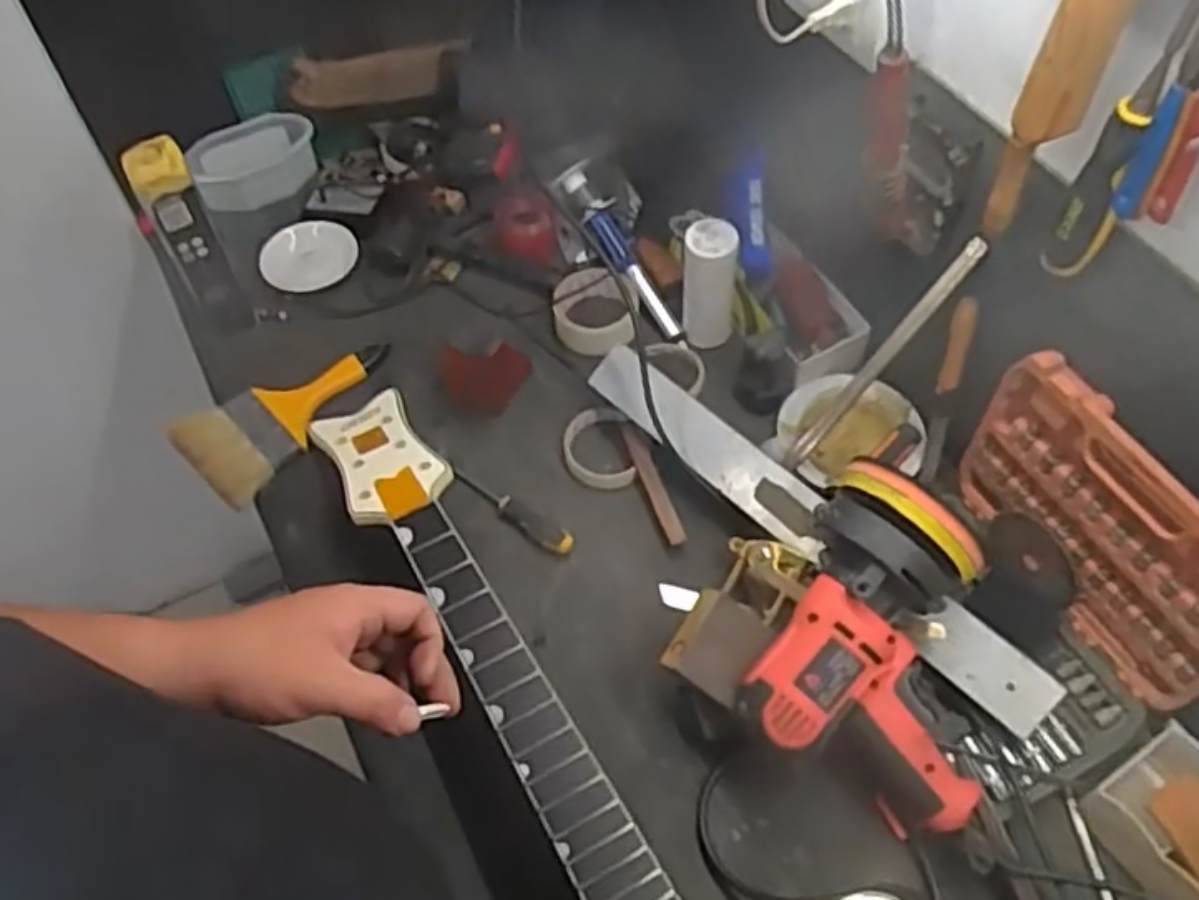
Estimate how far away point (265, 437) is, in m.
0.947
